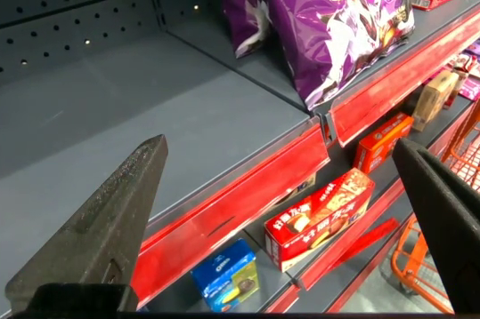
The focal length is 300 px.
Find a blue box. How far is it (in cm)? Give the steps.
Pixel: (224, 275)
Endpoints: (202, 294), (255, 261)
Apparent span = √((255 − 202)² + (294 − 261)²) = 62 px
Actual span ≈ 9.7 cm
Depth = focal length × actual span / apparent span = 300 × 9.7 / 62 = 46.9 cm
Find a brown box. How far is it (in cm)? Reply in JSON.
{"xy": [438, 89], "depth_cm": 74.4}
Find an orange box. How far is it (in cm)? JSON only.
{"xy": [377, 144], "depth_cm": 70.1}
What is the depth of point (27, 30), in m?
0.327
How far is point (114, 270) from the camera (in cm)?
8.1
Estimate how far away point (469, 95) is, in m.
0.954
